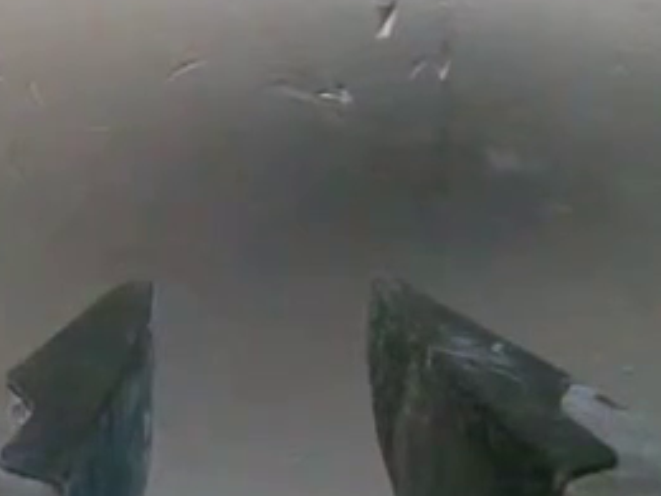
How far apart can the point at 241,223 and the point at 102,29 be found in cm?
5.3

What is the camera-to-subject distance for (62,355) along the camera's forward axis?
0.079 m

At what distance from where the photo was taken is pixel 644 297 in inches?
6.93

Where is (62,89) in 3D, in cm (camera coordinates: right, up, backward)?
(-6.0, 3.5, -17.6)

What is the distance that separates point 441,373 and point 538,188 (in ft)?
0.321

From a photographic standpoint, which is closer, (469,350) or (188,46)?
(469,350)

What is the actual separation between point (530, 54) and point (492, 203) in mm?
30

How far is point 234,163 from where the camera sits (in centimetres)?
17.7

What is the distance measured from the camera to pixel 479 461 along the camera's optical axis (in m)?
0.078

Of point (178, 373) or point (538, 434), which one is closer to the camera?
point (538, 434)

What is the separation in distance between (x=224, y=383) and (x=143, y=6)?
0.282 ft

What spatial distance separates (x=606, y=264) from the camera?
0.175 metres

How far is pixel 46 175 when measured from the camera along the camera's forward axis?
0.181 metres

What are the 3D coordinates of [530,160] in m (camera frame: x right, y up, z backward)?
(0.038, 0.018, -0.172)

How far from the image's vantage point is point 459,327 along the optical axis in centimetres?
9.4

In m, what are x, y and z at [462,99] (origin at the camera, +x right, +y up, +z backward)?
(0.025, 0.030, -0.170)

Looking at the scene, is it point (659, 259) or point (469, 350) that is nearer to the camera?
point (469, 350)

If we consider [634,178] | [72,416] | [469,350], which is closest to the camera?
[72,416]

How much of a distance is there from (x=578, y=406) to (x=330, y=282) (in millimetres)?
107

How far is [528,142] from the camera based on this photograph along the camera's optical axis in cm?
17.1

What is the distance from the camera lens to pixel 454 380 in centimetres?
8.0

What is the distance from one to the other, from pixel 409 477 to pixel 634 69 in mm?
105

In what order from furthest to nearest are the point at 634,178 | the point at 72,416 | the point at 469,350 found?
the point at 634,178 → the point at 469,350 → the point at 72,416
